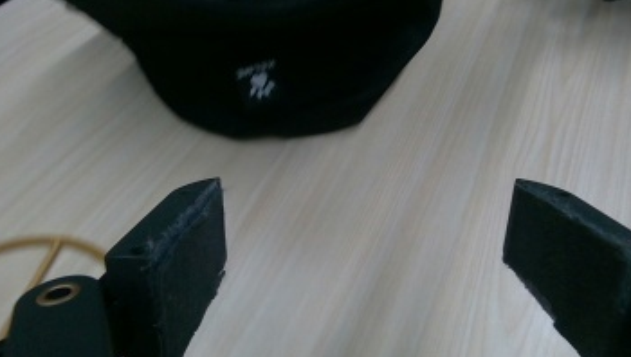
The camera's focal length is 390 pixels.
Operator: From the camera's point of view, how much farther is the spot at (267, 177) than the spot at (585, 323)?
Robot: It's 18.6 centimetres deeper.
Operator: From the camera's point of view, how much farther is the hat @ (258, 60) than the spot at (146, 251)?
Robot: It's 19.3 centimetres deeper.
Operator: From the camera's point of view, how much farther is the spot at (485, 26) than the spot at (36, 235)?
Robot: It's 8.4 centimetres deeper.
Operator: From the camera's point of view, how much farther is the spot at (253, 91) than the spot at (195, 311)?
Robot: It's 18.2 centimetres deeper.
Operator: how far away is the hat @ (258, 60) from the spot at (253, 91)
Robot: Around 2.0 centimetres, point to point.
